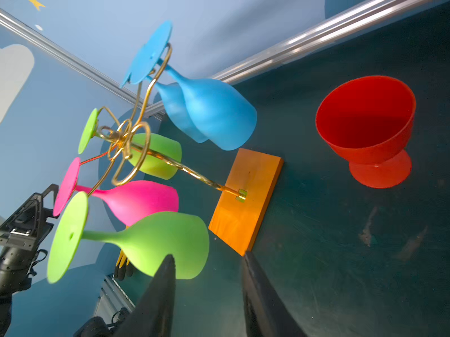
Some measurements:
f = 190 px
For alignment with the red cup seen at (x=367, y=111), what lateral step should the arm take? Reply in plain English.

Close to 20.8 centimeters right.

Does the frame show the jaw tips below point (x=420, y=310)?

No.

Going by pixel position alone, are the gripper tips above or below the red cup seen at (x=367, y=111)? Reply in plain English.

The gripper tips appear below the red cup seen at (x=367, y=111) in the image.

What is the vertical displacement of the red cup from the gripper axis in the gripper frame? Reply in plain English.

Shift 2.9 centimeters up to line up.

